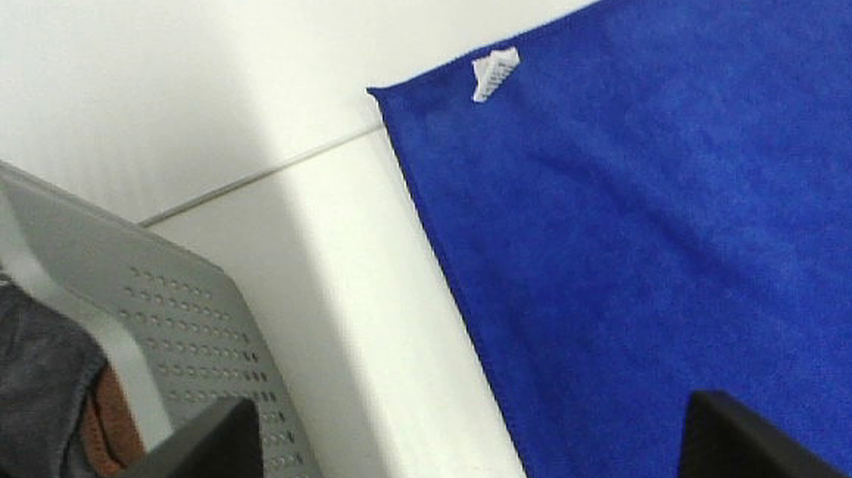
1. How long is a straight line from the fingertips to the grey cloth at column 50, row 361?
1: 160 mm 2: 296 mm
2
2. how far do I still have to push forward to be even with the white tag at column 492, row 68
1: 299 mm 2: 451 mm
1
3. The grey basket at column 174, row 328: still ahead of the fingertips after they advance 60 mm in the direction they face?
1: Yes 2: No
1
